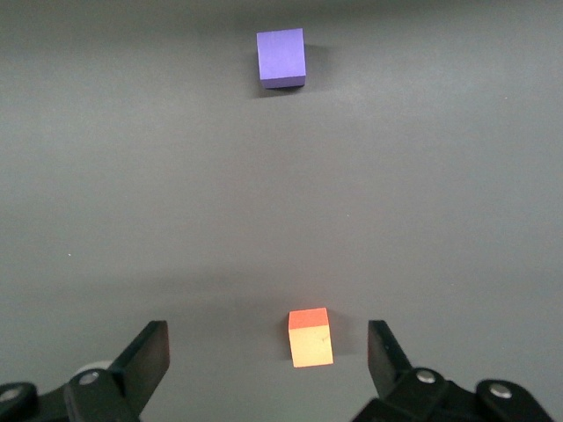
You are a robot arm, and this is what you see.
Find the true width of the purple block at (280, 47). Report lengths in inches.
2.4 in
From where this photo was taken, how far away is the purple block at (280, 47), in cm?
45.6 cm
